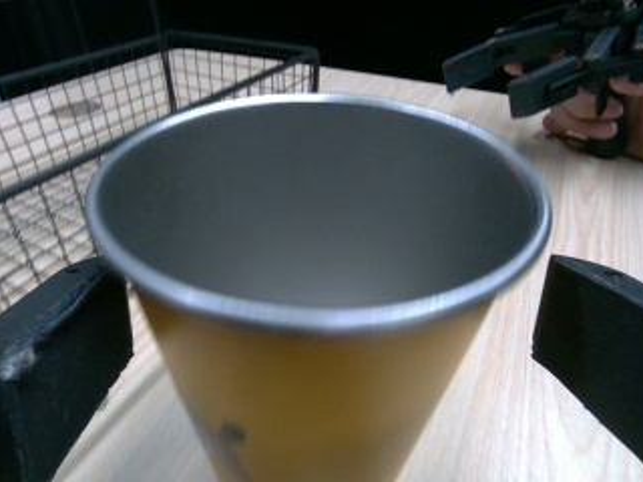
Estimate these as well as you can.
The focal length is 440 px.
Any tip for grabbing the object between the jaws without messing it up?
Grip the sides gently, keep upright

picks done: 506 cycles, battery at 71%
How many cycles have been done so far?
506 cycles have been done so far.

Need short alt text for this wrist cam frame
Gripper jaws around a metal-rimmed yellow cup

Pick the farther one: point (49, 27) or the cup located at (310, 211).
point (49, 27)

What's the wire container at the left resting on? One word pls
Table

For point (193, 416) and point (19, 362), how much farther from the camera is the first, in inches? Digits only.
1.5

